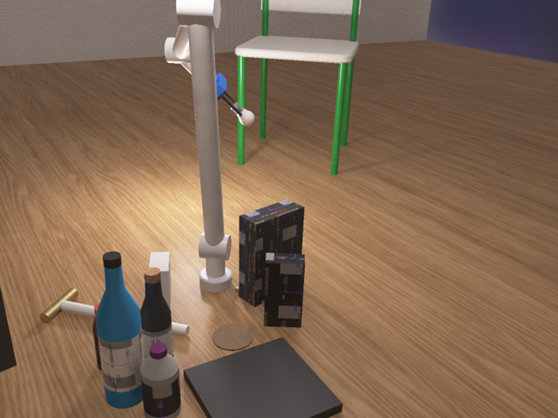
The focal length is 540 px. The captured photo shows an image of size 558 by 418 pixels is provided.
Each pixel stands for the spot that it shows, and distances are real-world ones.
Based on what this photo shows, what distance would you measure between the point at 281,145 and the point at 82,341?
4.841 feet

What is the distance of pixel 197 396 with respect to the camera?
1.016 metres

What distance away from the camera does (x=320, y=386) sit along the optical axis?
1.037m

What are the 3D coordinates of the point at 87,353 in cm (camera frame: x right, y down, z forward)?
(-39.9, 30.1, 113.3)

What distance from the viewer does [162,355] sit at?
36.72 inches

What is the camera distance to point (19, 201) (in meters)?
1.807

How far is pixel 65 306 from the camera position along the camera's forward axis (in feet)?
4.088

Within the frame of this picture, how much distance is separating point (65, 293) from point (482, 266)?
1098mm

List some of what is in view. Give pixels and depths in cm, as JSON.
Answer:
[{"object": "coaster", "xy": [232, 337], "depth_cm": 119.1}, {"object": "bulb", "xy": [245, 116], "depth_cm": 151.9}, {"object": "bottle", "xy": [160, 384], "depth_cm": 93.3}, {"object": "box", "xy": [284, 290], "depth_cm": 119.6}]

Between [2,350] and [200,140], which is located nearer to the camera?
[2,350]

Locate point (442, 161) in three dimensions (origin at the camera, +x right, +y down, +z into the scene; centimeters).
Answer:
(70.2, -20.5, 233.3)

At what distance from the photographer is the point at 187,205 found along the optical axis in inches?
71.99

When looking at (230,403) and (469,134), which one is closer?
(230,403)

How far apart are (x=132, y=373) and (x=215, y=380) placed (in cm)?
16.1

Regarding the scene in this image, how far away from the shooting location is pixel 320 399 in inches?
39.67

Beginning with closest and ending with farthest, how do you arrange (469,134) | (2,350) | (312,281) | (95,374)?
(2,350) → (95,374) → (312,281) → (469,134)

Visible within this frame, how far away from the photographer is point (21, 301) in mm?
1294

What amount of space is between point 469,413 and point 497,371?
0.501ft
